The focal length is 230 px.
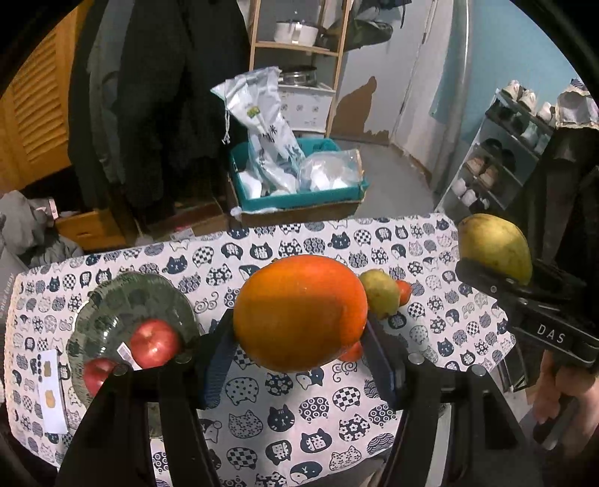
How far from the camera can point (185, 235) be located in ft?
2.20

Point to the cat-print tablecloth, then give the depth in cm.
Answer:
[284, 423], 22.2 cm

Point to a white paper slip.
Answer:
(51,390)

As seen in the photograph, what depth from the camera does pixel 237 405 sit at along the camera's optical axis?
227 mm

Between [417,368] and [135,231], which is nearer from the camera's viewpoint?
[417,368]

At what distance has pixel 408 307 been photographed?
0.38m

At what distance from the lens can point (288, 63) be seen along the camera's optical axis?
73.3 centimetres

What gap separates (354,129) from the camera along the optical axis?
5.221 feet

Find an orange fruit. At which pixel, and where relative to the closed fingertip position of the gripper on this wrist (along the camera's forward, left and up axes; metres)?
[299, 311], offset (-0.048, -0.001, 0.013)

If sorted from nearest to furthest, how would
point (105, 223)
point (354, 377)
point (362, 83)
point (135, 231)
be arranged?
point (354, 377) < point (105, 223) < point (135, 231) < point (362, 83)

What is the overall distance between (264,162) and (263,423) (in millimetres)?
548

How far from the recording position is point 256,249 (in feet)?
1.27

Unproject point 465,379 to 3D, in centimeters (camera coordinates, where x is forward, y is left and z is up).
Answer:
(5.8, -6.1, -4.6)

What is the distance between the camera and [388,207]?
3.853 feet

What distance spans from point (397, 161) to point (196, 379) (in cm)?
188.1

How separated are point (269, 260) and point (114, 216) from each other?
65.5cm

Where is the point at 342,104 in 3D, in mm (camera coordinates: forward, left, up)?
(1400, -324, 1080)

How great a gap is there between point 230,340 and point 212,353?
0.060 ft

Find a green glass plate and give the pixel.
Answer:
(149,299)

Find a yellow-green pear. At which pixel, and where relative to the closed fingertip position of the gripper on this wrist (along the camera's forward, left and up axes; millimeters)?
(381, 292), offset (192, -125, -25)

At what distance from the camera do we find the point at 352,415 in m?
0.24

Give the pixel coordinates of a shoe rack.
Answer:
(498, 165)

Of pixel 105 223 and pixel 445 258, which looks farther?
pixel 105 223
